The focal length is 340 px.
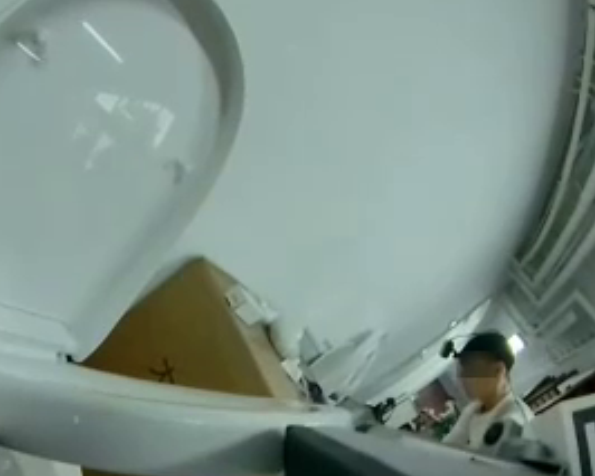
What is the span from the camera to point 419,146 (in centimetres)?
119.8

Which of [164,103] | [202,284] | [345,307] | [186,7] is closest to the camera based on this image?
[186,7]

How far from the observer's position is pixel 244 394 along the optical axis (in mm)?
674

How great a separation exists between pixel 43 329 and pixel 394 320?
2.308m

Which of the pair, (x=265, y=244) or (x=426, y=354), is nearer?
(x=265, y=244)

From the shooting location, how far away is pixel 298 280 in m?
1.312

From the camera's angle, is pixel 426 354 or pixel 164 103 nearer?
pixel 164 103

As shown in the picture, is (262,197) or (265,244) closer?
(262,197)

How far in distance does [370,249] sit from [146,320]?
37.45 inches

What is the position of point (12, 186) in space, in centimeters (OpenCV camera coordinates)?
(-31.5, -7.0, 29.0)

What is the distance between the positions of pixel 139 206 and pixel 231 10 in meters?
0.407

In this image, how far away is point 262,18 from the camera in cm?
61.2

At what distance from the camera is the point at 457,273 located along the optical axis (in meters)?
2.511

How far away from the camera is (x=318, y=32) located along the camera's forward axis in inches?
27.76

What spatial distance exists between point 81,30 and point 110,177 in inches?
7.37

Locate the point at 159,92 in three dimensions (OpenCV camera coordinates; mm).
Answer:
(-159, -189, 388)

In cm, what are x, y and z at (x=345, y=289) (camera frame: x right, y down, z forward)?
(21.9, 22.7, 160.1)

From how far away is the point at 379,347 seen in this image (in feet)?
7.500

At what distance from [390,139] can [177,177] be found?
0.783 metres

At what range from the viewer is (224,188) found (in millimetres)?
821

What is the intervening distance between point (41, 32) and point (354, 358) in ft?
7.308

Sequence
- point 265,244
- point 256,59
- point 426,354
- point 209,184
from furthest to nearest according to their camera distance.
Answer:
point 426,354 → point 265,244 → point 256,59 → point 209,184

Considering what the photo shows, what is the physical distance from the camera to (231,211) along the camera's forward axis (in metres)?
0.880
